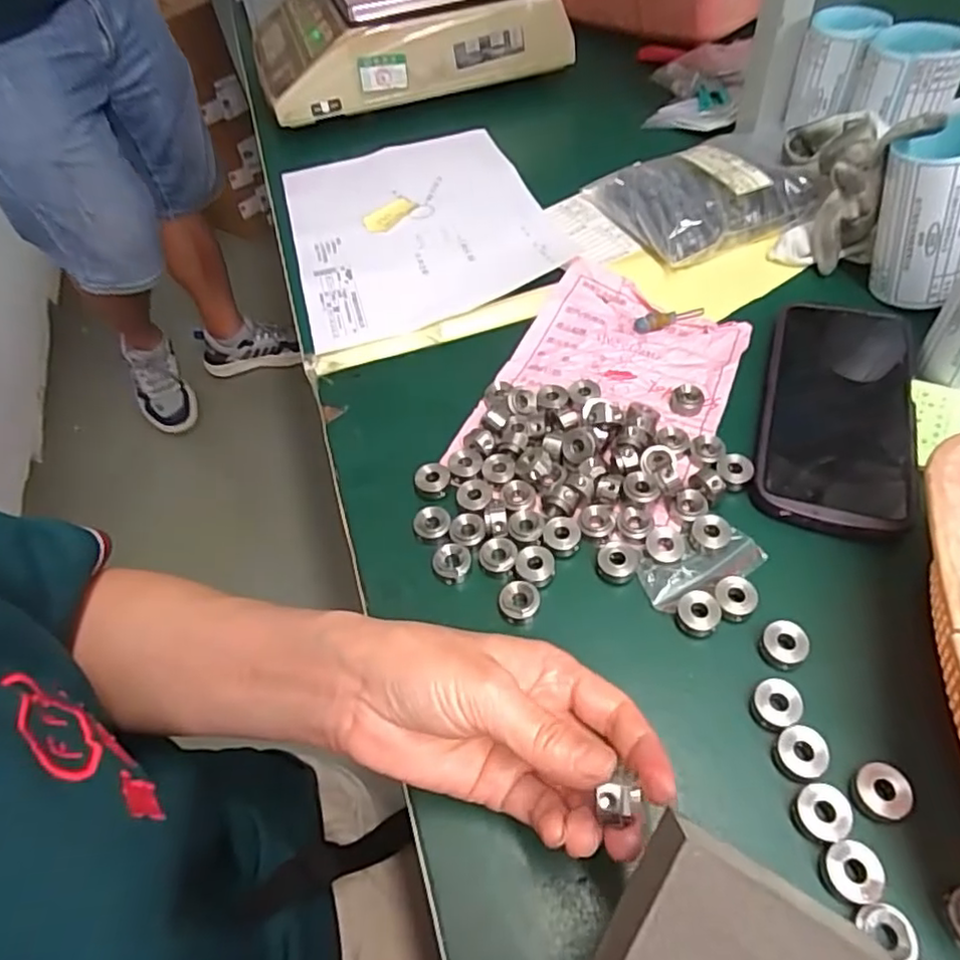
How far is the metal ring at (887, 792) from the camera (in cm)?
24.8
